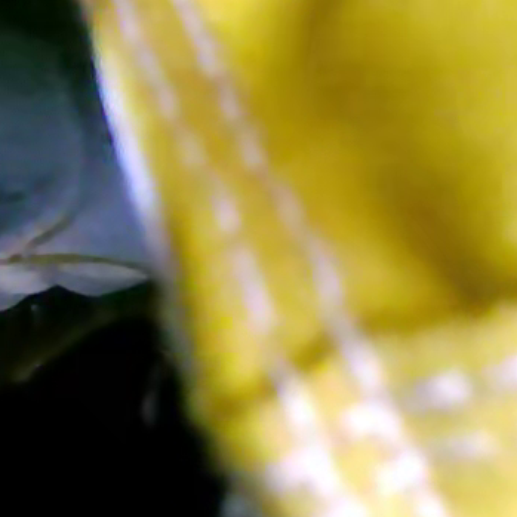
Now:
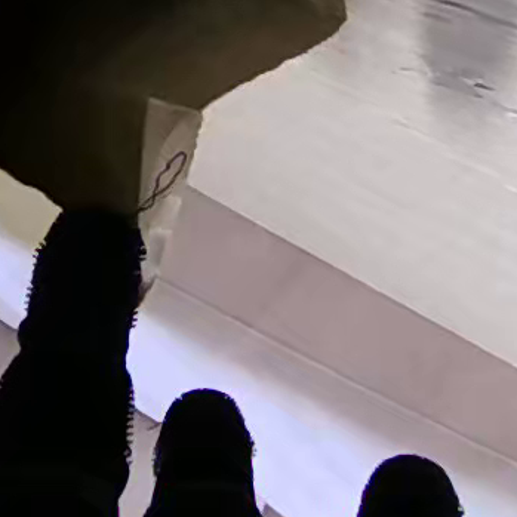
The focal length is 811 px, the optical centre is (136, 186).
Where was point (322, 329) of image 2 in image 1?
out of view
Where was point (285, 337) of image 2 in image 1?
out of view
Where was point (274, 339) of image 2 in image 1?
out of view
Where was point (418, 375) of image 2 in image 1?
out of view
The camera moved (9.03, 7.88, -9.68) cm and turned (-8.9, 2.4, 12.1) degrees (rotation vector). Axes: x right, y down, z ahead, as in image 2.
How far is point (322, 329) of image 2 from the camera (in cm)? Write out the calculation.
Same point in image 1: out of view, so can't triangulate
Depth by eye ≈ 48.6 cm
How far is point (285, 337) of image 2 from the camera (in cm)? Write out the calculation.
Same point in image 1: out of view, so can't triangulate
Depth by eye ≈ 49.3 cm
